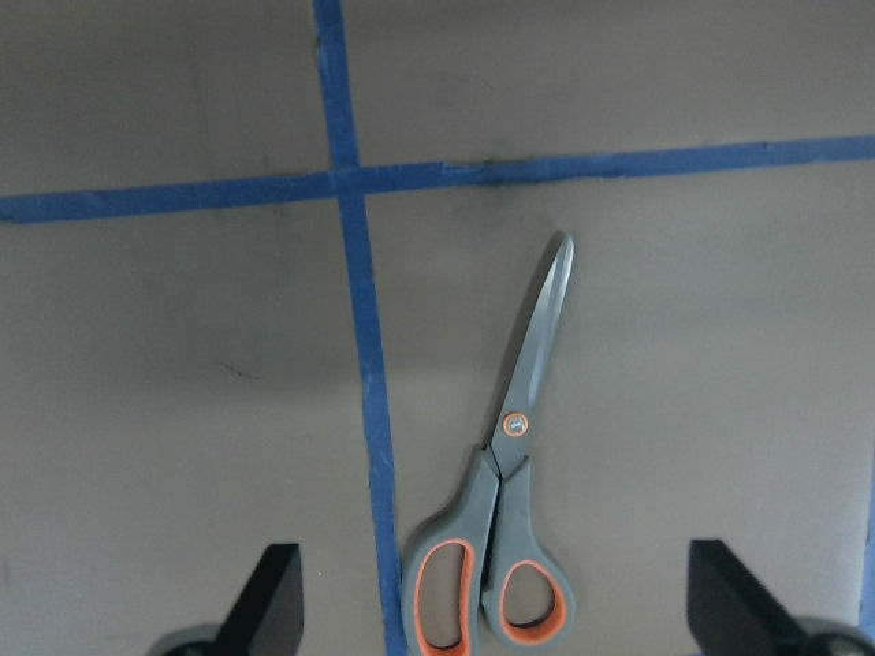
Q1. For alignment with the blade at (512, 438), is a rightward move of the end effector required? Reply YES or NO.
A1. YES

